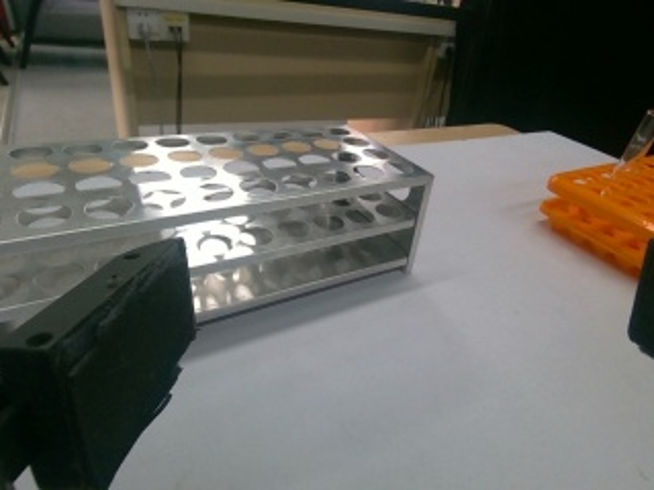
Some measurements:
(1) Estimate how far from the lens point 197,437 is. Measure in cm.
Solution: I'd say 19.2 cm.
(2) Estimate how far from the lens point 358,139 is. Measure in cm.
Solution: I'd say 31.7 cm.
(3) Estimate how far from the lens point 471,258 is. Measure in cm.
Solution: I'd say 33.6 cm.
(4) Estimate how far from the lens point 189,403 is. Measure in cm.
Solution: I'd say 20.6 cm.
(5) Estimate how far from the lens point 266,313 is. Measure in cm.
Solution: I'd say 26.2 cm.
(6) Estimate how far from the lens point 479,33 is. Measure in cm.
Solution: I'd say 141.8 cm.
